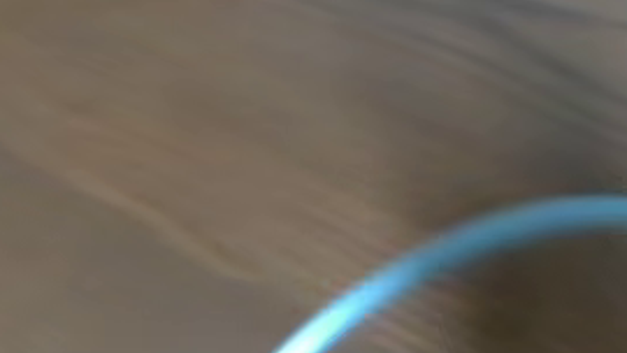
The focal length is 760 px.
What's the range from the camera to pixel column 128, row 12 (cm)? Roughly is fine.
56
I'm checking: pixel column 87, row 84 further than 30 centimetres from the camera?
Yes
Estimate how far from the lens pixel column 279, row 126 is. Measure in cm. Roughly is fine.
51
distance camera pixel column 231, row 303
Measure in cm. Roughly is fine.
45
